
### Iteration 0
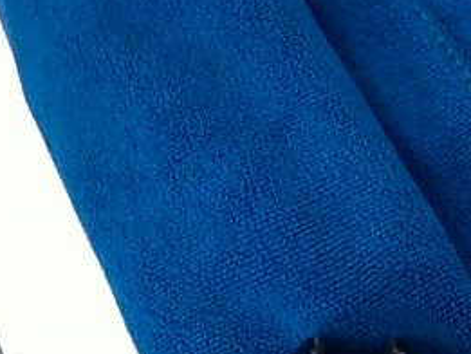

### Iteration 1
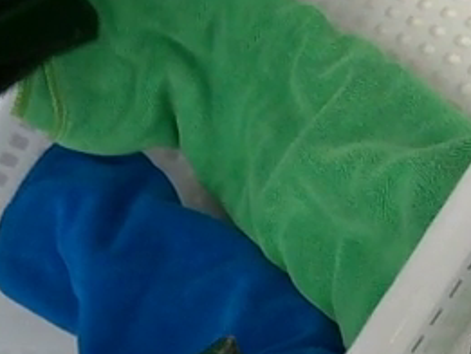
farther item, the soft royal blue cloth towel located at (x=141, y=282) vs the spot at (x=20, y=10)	the soft royal blue cloth towel located at (x=141, y=282)
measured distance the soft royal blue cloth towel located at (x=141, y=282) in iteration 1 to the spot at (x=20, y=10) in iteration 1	4.9 inches

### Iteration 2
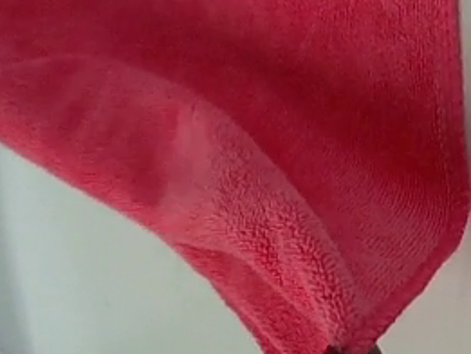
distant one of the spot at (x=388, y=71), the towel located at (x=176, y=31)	the towel located at (x=176, y=31)
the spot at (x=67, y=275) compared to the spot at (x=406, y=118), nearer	the spot at (x=406, y=118)
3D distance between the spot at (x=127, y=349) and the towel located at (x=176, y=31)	7.8 inches
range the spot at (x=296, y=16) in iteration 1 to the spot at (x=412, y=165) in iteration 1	4.4 inches
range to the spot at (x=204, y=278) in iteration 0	6.4 inches
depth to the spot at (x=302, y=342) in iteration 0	5.8 inches
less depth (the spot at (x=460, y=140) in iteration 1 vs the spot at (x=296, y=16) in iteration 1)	the spot at (x=460, y=140) in iteration 1
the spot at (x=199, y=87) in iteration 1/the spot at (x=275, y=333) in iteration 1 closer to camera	the spot at (x=275, y=333) in iteration 1
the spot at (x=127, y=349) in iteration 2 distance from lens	15.4 inches
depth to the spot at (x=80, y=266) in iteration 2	16.1 inches
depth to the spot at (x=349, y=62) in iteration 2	8.0 inches
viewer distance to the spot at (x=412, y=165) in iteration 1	9.9 inches
